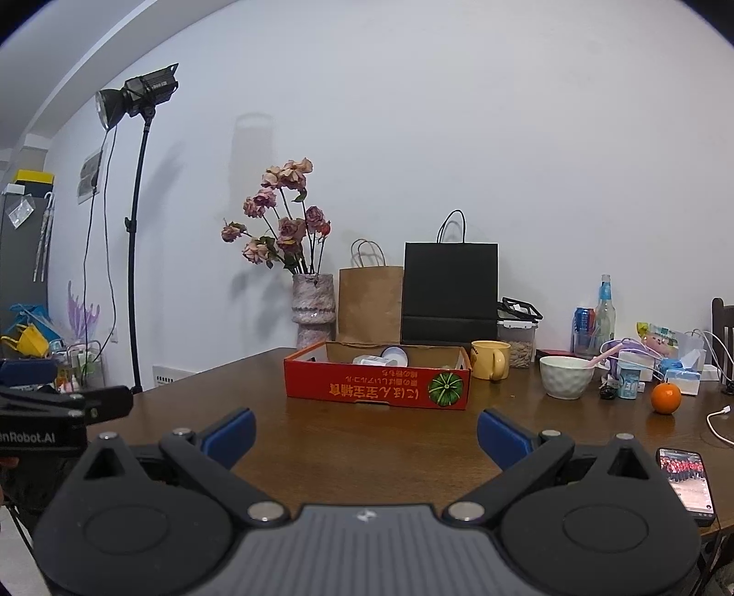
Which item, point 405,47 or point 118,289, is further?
point 118,289

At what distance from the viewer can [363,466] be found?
365 millimetres

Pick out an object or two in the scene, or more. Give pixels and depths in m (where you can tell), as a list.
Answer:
- yellow mug (492,360): 0.719 m
- white bowl (564,376): 0.552 m
- phone (685,476)
- red cardboard box (375,390): 0.569 m
- orange (666,397)
- cable (709,422)

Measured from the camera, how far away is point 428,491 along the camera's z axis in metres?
0.31

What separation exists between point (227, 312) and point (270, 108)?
2.669 ft

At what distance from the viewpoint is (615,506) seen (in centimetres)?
4.7

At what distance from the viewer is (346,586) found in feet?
0.12

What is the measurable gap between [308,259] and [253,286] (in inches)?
9.81

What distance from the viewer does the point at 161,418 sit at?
1.523ft

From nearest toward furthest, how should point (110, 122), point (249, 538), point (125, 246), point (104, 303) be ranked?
point (249, 538)
point (110, 122)
point (125, 246)
point (104, 303)

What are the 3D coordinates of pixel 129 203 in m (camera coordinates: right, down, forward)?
(-1.241, -0.657, 1.357)

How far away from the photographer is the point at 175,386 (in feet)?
2.09

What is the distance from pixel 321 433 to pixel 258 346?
81.3 cm

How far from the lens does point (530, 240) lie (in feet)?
2.90

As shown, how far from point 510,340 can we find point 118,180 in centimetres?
205.0

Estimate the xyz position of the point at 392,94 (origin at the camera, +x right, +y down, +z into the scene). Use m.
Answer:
(0.078, -0.788, 0.939)

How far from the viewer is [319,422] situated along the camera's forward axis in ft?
1.62

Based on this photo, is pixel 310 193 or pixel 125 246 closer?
pixel 310 193
